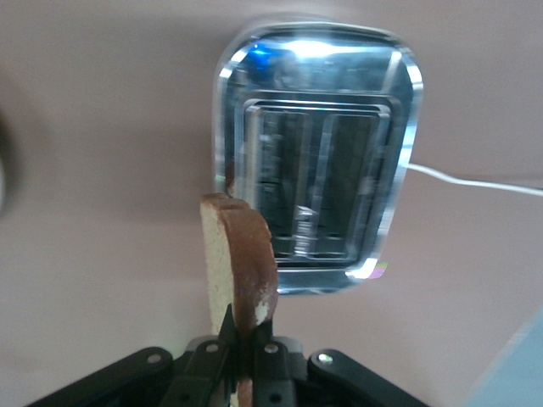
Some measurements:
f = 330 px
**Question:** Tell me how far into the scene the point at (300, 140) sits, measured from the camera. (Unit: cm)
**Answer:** 25.5 centimeters, roughly.

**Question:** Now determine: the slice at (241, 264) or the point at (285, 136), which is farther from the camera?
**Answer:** I think the point at (285, 136).

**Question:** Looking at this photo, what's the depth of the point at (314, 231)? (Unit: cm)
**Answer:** Maybe 30.1 centimeters.

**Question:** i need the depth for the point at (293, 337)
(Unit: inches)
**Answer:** Approximately 25.8 inches.

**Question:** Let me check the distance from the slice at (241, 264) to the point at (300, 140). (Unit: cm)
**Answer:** About 14.3 centimeters.

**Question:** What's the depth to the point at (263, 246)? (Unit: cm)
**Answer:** About 14.6 centimeters.

